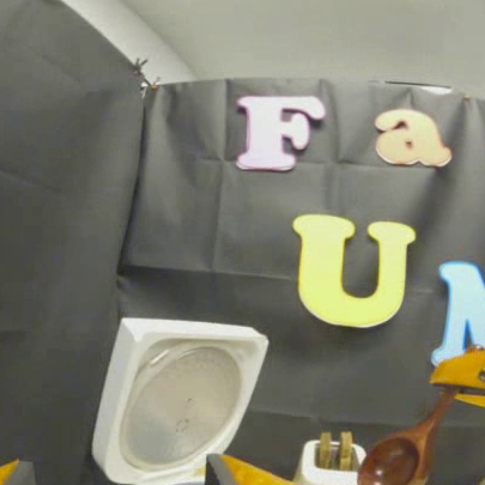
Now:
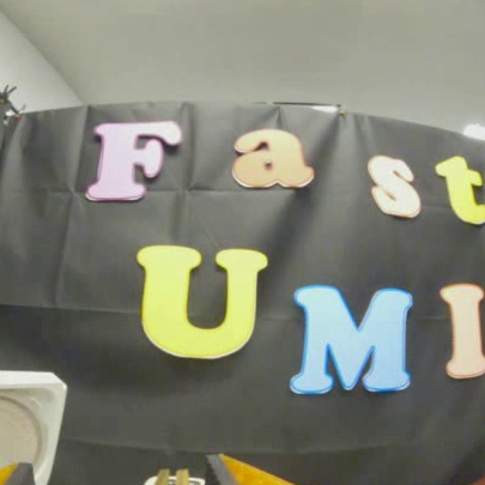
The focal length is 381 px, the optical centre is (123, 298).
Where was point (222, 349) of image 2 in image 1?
[374, 318]
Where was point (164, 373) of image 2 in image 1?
[317, 340]
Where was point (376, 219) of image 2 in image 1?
out of view
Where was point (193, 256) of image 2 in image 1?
[347, 227]
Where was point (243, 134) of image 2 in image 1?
[382, 113]
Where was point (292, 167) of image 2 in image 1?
[431, 146]
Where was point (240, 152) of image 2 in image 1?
[381, 130]
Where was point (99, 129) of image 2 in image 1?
[243, 102]
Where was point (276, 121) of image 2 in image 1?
[409, 102]
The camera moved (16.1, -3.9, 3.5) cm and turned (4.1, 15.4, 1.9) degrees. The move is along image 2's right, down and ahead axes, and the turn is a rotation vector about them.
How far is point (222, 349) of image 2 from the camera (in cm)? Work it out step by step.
Match in image 1: (374, 318)
Lens distortion: too large to triangulate
Estimated depth ~ 96.0 cm
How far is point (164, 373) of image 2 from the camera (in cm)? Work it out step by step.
Match in image 1: (317, 340)
Lens distortion: too large to triangulate
Estimated depth ~ 98.5 cm
